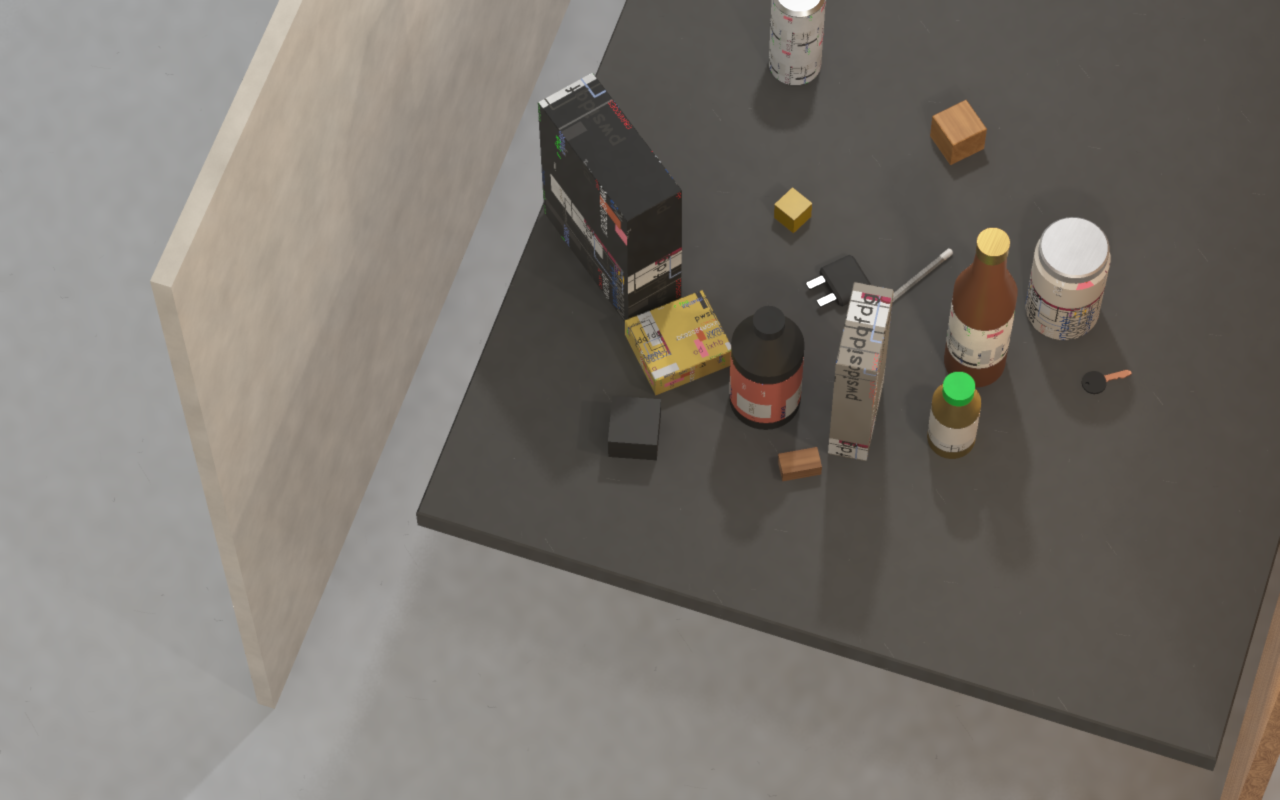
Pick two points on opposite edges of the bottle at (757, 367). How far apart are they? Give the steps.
Real span: about 6.8 cm
Edges: (730, 366), (802, 369)
Span in the image = sqrt((802 - 730)^2 + (369 - 366)^2) = 72 px
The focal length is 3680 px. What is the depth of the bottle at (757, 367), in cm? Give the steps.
Depth = focal length * real span / span in the image = 3680 * 6.8 / 72 = 347.6 cm
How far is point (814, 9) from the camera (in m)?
3.60
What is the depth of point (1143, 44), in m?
3.74
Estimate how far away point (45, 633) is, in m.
4.13
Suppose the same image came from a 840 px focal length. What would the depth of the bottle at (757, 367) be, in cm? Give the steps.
Depth = focal length * real span / span in the image = 840 * 6.8 / 72 = 79.3 cm
